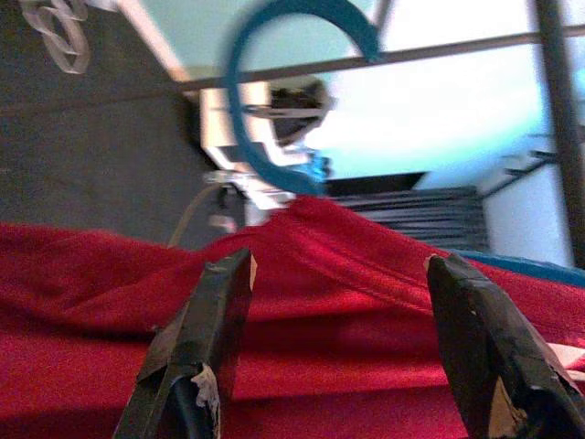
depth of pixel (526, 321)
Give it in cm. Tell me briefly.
Seen from the camera, pixel (526, 321) lies at a depth of 7.4cm.

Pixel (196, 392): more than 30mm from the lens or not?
yes

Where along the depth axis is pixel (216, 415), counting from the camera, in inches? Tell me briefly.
Pixel (216, 415) is at a depth of 2.6in.

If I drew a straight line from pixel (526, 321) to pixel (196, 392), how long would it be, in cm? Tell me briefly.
The distance of pixel (526, 321) from pixel (196, 392) is about 6.5cm.

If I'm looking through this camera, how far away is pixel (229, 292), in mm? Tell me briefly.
Pixel (229, 292) sits 81mm from the camera.

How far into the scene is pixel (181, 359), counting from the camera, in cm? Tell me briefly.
The distance between the lens and pixel (181, 359) is 6.4cm.

